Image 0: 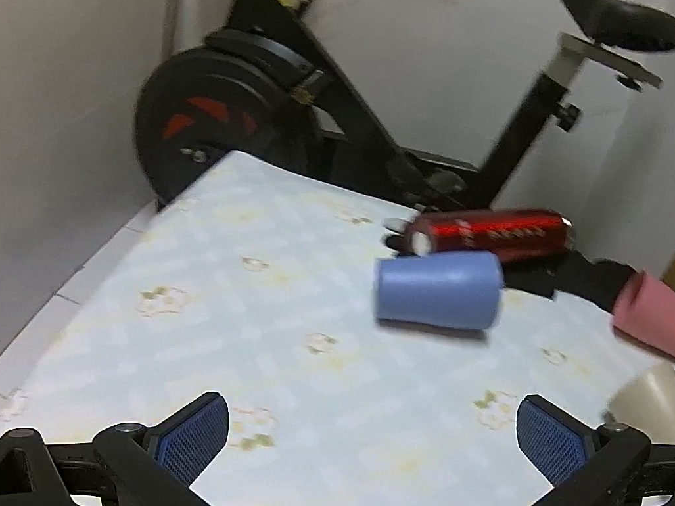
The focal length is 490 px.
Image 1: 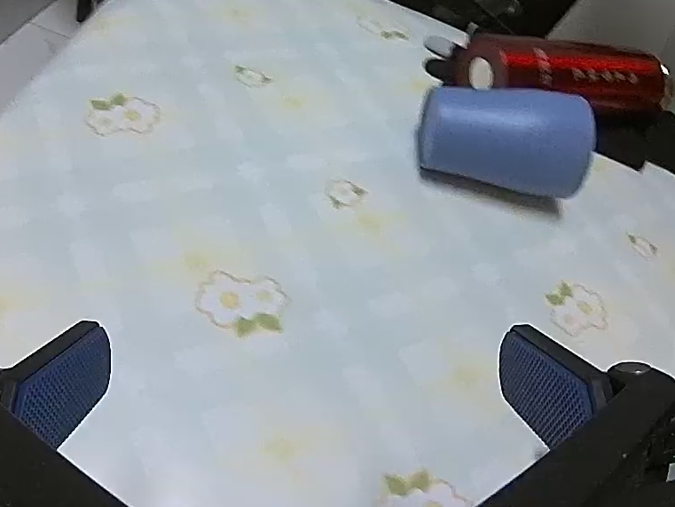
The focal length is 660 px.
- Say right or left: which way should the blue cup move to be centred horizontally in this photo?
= left
